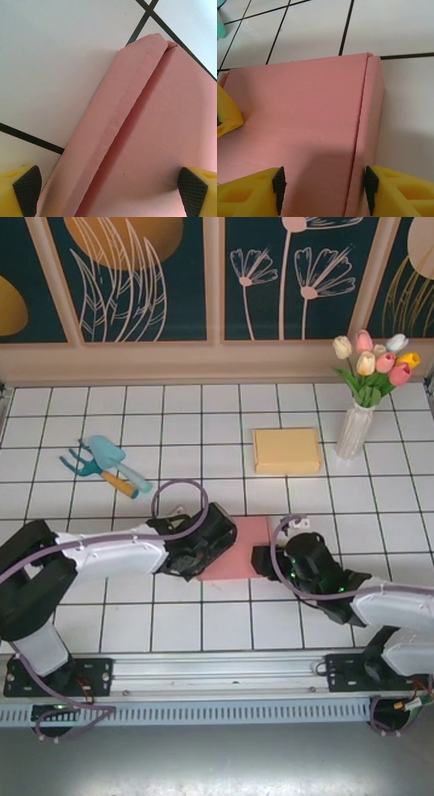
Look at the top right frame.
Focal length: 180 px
**Question:** What's the planar correction from the current tool axis to the box at pixel (298, 113), in cm?
**Answer:** 1.7 centimetres left, then 1.7 centimetres up

**Question:** Question for the scene: gripper goes 2.8 centimetres ahead in its facing direction — is the box at pixel (298, 113) still beyond it? (yes/no)
**Answer:** yes

